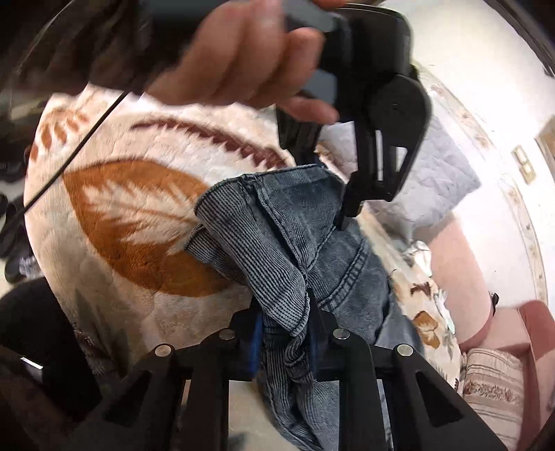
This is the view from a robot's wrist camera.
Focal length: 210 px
1. i need the depth for point (247,109)
(1) 13 inches
(2) 25 inches
1
2. Tell me which of point (293,306) and point (456,157) sits nearer to the lens.
(1) point (293,306)
(2) point (456,157)
1
3. please estimate depth for point (441,134)
(1) 11 inches
(2) 23 inches
(3) 16 inches
3
4. How far would I have to move to get from point (155,268) to point (293,306) in a straight line?
(1) 6 inches
(2) 4 inches
2
5. Please report the distance between the lens and point (155,268).
(1) 5 inches
(2) 10 inches
1
6. Given point (201,355) and point (411,189), return the one farther from the camera.
(1) point (411,189)
(2) point (201,355)
1
7. In three-dimensional space, how far apart are point (247,109) and point (456,157)?
(1) 44 inches
(2) 21 inches
2
